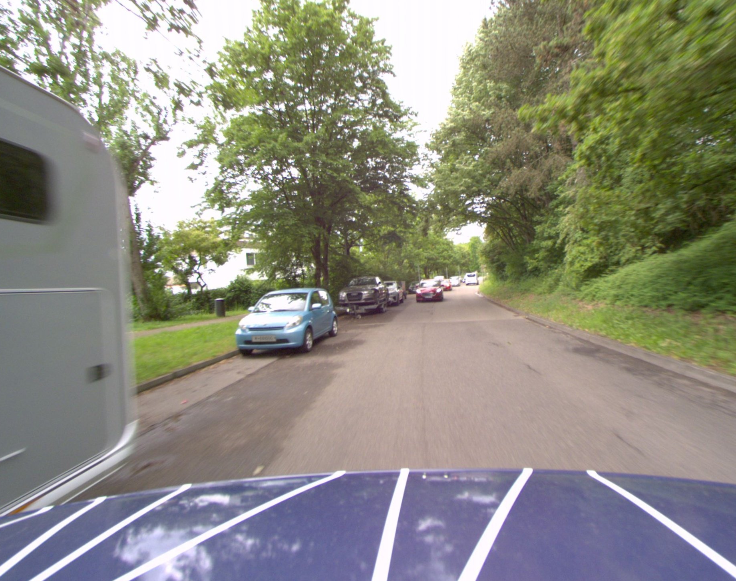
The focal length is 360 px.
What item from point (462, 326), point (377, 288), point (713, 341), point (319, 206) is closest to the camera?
point (713, 341)

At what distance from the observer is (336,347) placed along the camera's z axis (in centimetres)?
995

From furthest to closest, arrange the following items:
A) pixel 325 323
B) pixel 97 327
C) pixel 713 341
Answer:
pixel 325 323 > pixel 713 341 > pixel 97 327

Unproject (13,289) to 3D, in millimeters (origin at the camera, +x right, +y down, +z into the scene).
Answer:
(-1904, -7, 2188)

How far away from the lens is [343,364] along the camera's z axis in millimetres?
7726

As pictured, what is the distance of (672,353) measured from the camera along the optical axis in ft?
18.9

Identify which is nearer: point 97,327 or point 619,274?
point 97,327

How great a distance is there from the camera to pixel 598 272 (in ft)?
38.5

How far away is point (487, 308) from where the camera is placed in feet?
61.1

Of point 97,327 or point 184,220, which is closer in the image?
point 97,327

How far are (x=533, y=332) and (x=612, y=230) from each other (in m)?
4.20

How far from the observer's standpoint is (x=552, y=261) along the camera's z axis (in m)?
16.1

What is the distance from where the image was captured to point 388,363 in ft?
24.9

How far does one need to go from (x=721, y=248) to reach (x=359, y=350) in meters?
9.02

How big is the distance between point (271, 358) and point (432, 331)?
537cm

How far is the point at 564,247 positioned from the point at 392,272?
21667 millimetres

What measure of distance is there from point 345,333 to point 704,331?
9.61 m

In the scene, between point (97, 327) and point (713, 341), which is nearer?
point (97, 327)

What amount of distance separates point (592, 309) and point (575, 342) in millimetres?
2704

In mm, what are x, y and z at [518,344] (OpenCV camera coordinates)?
(3847, 1368, 8921)

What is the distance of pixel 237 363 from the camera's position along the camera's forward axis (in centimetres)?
867

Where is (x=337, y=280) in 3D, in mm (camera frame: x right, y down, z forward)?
(-1780, -637, 22211)

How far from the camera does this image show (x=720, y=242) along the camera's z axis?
8098mm
